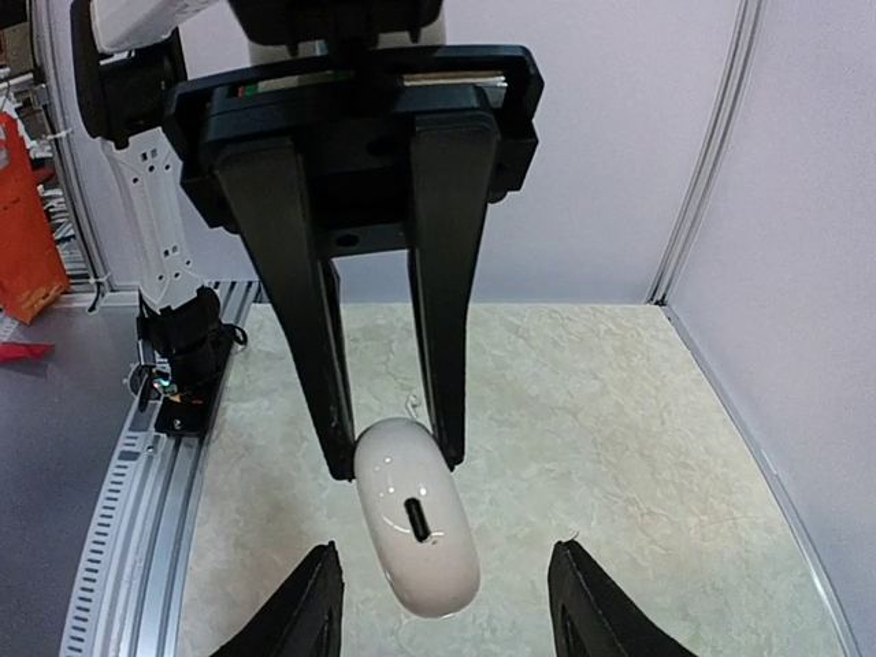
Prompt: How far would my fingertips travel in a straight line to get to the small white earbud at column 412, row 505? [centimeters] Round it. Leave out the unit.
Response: 2

